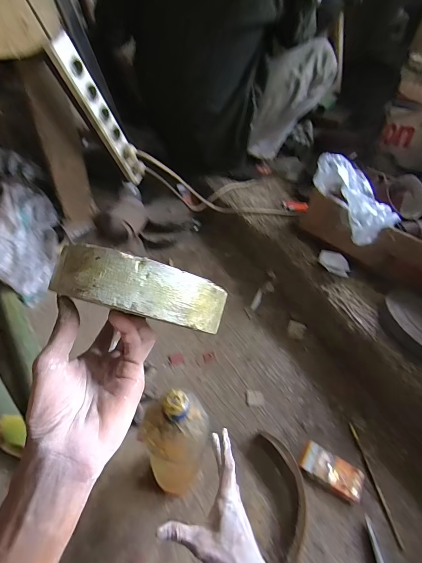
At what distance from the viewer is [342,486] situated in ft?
1.851

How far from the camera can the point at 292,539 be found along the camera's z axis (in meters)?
0.536

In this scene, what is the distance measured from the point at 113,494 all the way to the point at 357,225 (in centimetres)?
72.1

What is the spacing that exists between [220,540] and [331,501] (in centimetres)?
29.5

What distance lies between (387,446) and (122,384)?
63.1cm

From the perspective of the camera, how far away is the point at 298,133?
1354mm

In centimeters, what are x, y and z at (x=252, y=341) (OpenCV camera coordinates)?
(10.1, 14.6, 78.0)

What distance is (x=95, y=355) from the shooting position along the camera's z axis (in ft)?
0.941

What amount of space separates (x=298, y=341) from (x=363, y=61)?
170.5 centimetres

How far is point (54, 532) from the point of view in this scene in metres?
0.203

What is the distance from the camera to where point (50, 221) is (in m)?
0.927

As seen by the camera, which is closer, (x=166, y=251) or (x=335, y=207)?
(x=335, y=207)

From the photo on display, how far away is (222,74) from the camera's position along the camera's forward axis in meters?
0.857

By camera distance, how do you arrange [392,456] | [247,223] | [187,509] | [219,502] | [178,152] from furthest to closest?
[178,152] > [247,223] > [392,456] > [187,509] > [219,502]

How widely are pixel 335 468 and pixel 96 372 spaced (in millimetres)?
534

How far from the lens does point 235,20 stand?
0.764 m

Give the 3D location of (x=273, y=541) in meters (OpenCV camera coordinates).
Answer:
(0.103, 0.434, 0.531)

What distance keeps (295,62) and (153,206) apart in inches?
23.26

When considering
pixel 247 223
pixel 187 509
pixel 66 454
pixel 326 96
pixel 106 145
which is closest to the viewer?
pixel 66 454

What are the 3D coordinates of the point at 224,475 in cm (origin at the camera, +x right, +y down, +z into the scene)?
(1.8, 25.6, 42.1)

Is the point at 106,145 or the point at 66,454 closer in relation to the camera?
the point at 66,454

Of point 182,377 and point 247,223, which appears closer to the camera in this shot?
point 182,377

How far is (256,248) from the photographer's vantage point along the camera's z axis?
927mm
